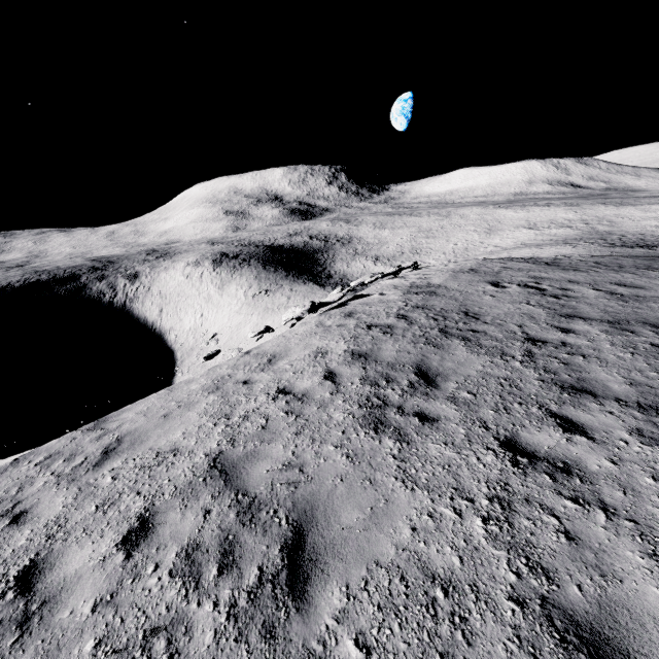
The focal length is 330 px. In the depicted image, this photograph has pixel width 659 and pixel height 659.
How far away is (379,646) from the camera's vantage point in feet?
8.49

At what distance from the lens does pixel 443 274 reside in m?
15.7

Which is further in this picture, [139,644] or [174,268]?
[174,268]

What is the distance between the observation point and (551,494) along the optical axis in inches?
146

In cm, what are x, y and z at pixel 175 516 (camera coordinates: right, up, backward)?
(-185, -225, -396)

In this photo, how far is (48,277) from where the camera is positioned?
73.4m

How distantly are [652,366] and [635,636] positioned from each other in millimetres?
5306

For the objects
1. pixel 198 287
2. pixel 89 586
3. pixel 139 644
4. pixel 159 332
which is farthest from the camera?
pixel 198 287

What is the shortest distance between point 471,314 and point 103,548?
9476 millimetres

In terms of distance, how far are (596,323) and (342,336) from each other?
6.36 m

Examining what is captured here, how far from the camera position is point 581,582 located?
286 cm

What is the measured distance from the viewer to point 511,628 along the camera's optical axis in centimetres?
260

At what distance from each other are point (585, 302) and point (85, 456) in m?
12.7

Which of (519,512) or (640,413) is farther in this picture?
(640,413)

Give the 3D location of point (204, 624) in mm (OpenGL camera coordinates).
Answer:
(-1083, -2555, -2854)

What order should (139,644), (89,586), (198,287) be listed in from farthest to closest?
(198,287) > (89,586) > (139,644)

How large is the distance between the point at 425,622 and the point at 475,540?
37.4 inches

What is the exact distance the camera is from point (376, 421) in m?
5.31

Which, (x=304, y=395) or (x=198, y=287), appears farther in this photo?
(x=198, y=287)

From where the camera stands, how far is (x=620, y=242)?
49344mm

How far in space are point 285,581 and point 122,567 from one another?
1.76 meters

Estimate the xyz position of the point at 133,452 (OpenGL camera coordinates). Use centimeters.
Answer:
(-325, -204, -545)

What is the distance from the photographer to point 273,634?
107 inches
